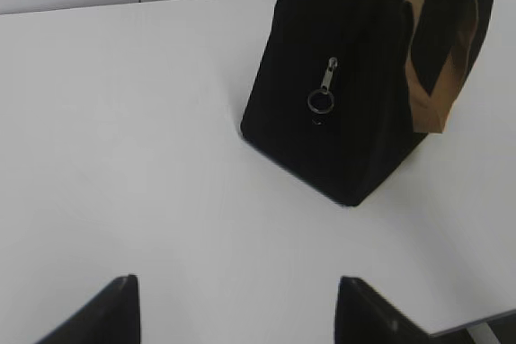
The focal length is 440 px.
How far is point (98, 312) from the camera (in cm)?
9.5
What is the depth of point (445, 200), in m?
0.445
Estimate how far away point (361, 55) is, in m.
0.369
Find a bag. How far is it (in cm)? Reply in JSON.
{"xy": [354, 89], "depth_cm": 38.5}
